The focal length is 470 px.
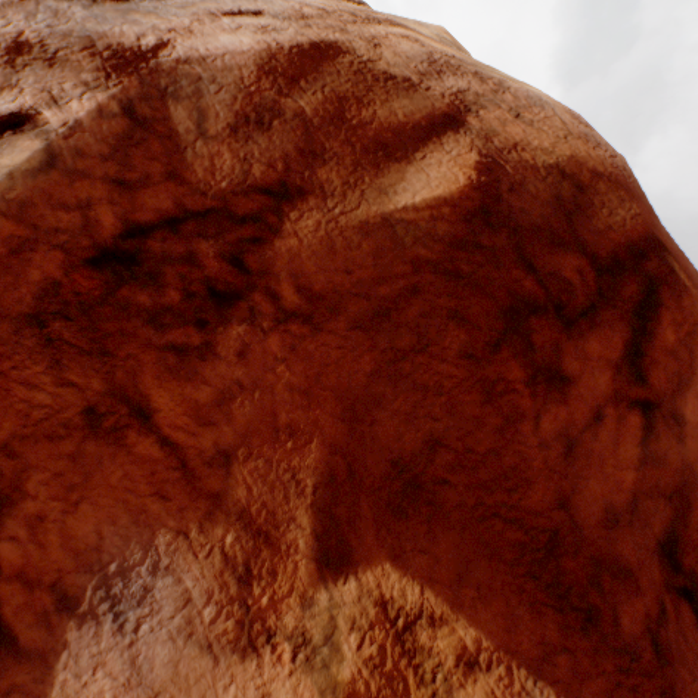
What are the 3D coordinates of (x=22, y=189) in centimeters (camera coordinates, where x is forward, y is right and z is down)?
(315, -224, -110)

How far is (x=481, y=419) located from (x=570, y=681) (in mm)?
1742

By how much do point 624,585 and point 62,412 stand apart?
4.10 metres

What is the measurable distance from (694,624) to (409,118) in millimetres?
4720

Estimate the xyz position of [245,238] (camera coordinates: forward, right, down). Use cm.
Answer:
(356, -79, -85)

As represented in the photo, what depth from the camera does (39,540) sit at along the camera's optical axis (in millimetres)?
2649

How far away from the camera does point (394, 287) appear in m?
3.61

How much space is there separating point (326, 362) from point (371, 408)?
1.53 ft

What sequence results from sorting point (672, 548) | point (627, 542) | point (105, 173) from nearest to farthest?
point (105, 173)
point (627, 542)
point (672, 548)

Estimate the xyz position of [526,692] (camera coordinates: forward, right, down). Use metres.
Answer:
(3.08, 1.11, 2.15)

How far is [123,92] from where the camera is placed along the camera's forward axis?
3.63m

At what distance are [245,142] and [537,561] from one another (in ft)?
12.8

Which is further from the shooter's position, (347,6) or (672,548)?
(347,6)

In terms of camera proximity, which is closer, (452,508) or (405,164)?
(452,508)

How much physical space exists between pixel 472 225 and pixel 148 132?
2.69 metres

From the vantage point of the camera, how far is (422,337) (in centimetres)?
357

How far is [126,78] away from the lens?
12.1 ft

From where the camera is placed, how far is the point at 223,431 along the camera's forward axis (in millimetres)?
3144

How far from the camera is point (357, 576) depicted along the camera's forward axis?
310 cm

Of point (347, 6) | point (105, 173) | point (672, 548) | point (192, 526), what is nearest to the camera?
point (192, 526)

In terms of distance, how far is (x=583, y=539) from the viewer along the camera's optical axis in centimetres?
366

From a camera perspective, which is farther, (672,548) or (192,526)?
(672,548)

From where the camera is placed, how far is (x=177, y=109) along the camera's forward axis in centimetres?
374
